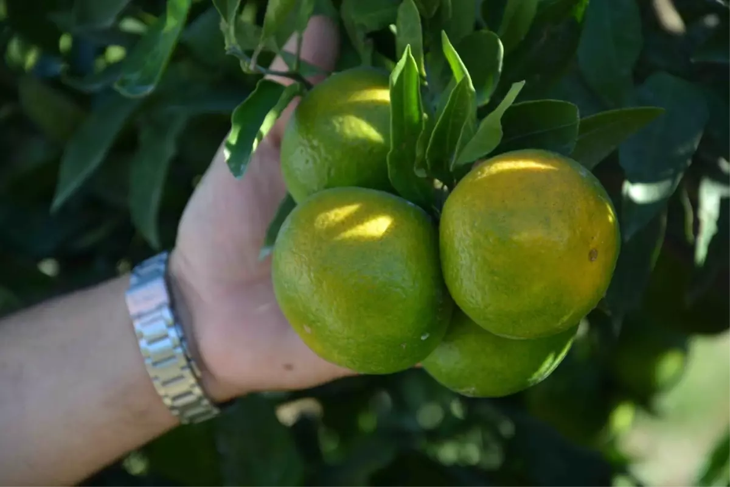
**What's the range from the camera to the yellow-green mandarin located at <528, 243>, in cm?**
41.3 centimeters

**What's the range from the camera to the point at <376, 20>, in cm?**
46.9 centimeters

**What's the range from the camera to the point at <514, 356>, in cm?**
45.8 centimeters

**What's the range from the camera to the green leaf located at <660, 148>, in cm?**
50.3 centimeters

